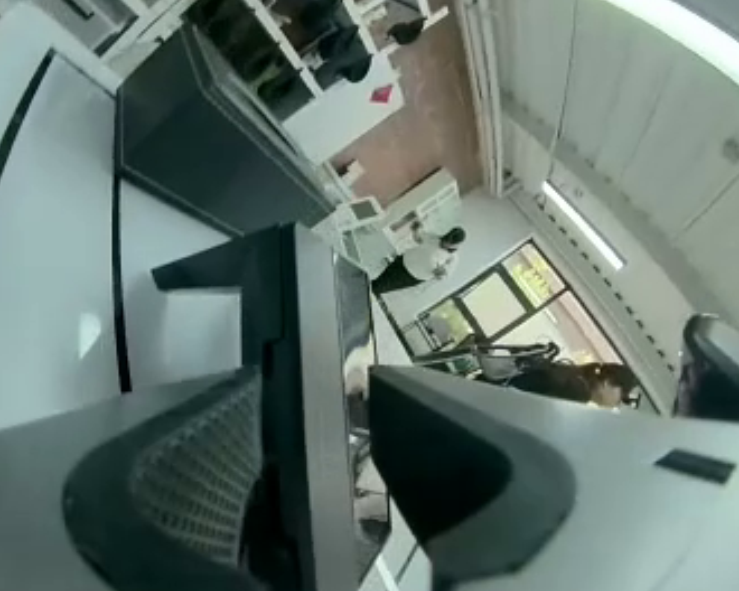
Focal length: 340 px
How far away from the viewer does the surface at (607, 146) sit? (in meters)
I'd say 2.68 meters.
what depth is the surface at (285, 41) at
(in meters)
The surface at (285, 41) sits about 1.45 meters away.
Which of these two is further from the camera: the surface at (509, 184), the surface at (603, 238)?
The surface at (509, 184) is the farther one.
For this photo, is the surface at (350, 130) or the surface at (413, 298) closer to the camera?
It's the surface at (350, 130).
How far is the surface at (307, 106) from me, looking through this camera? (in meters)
1.91 meters, roughly.
